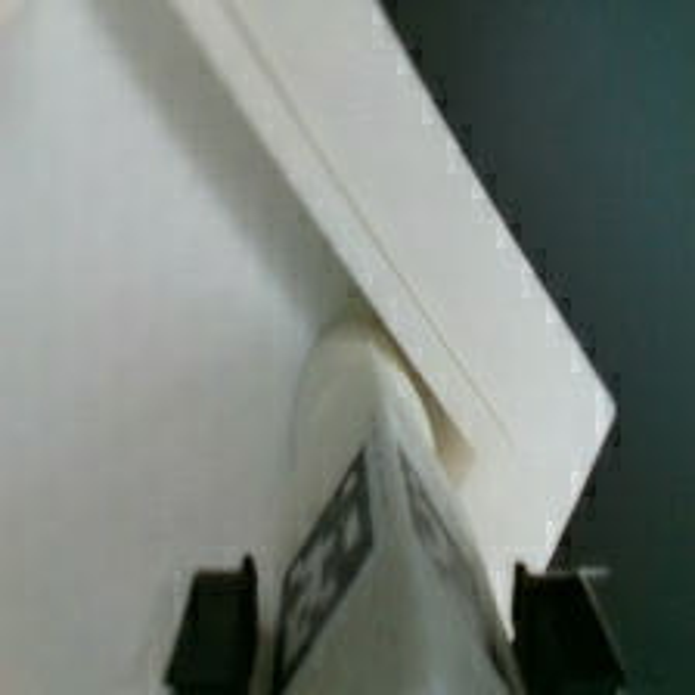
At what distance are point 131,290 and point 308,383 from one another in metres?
0.05

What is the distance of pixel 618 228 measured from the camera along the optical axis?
146mm

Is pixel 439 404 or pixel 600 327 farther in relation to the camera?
pixel 600 327

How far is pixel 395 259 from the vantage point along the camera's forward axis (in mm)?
108

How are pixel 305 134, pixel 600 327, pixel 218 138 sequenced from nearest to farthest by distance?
1. pixel 305 134
2. pixel 218 138
3. pixel 600 327

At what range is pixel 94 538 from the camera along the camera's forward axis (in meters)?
0.13

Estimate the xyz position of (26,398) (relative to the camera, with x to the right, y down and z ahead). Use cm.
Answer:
(-8.3, 0.8, 12.4)

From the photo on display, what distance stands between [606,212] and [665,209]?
0.02m

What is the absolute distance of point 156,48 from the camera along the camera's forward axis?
0.12m

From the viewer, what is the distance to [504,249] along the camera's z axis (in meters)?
0.11

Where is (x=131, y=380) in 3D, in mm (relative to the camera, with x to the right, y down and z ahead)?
(-57, 6, 128)

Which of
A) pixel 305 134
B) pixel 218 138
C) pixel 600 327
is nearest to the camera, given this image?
pixel 305 134

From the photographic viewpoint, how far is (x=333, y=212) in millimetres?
104

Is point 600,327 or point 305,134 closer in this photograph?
point 305,134

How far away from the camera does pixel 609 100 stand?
0.462 ft

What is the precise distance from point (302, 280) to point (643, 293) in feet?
0.34

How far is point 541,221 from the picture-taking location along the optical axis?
0.467 ft

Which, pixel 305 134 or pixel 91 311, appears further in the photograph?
pixel 91 311

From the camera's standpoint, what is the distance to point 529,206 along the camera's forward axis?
0.14 m

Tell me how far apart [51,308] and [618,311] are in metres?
0.16

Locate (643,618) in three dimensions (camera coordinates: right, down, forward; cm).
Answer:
(9.9, 5.3, 16.7)

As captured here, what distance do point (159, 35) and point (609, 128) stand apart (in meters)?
0.12

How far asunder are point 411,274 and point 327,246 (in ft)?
0.10
